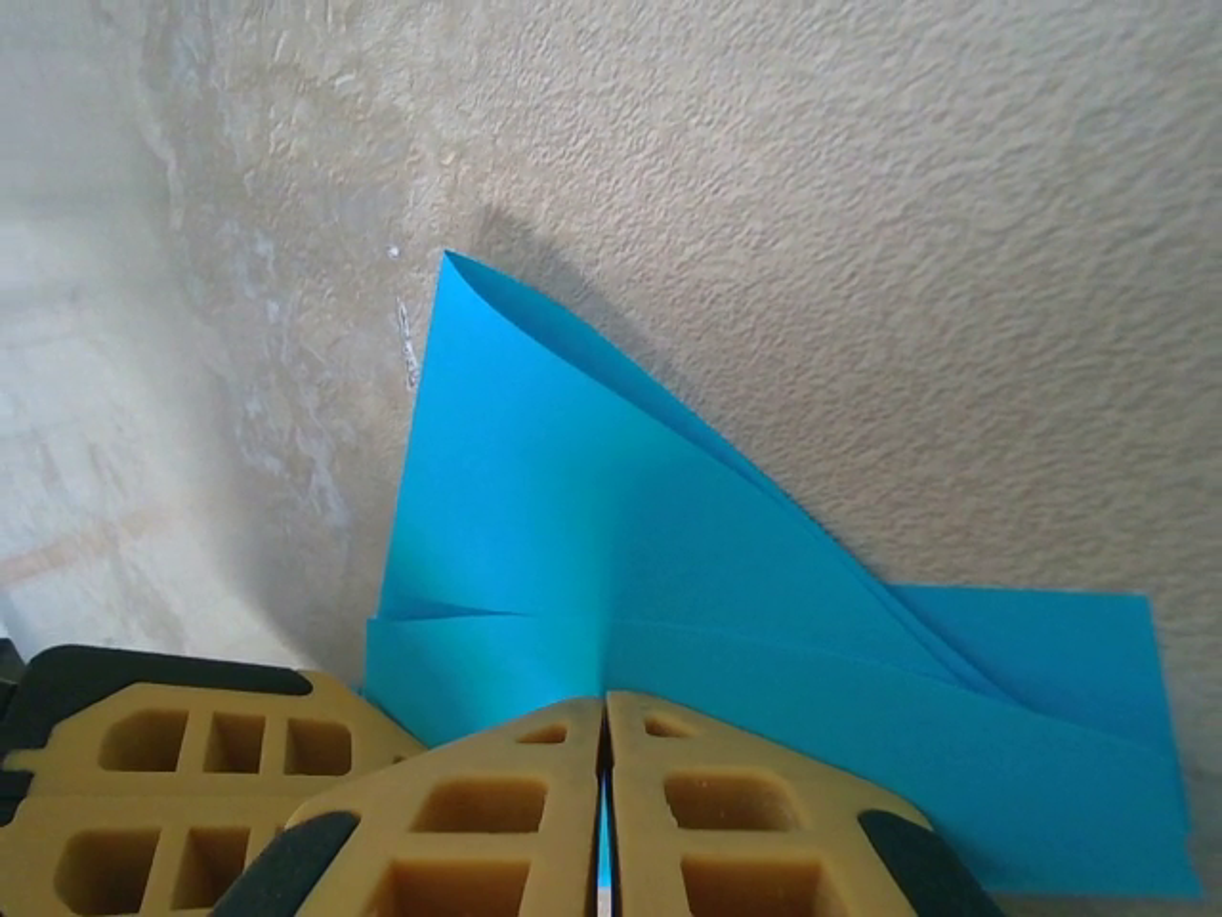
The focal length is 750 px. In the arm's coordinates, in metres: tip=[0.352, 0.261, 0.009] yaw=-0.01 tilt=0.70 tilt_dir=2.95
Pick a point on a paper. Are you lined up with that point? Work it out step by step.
Paper: pixel (573, 516)
Where the gripper would land if it went straight down: (614, 723)
Error right in the image ~ -0.003 m
Error up in the image ~ 0.029 m
Image right, in the arm's axes = (cos(yaw), sin(yaw)) = (cos(-0.01), sin(-0.01)) = (1.000, -0.010)
Image up, in the arm's axes = (-sin(yaw), cos(yaw)) = (0.010, 1.000)
Move = error right * image right + error up * image up = -0.003 * (1.000, -0.010) + 0.029 * (0.010, 1.000) = (-0.003, 0.029) m
Goal = tip + move = (0.352, 0.261) + (-0.003, 0.029) = (0.349, 0.290) m
Distance to move = sqrt((-0.003)**2 + 0.029**2) = 0.029 m
Lined up (within 0.02 m)? 0.029 >= 0.02, so no
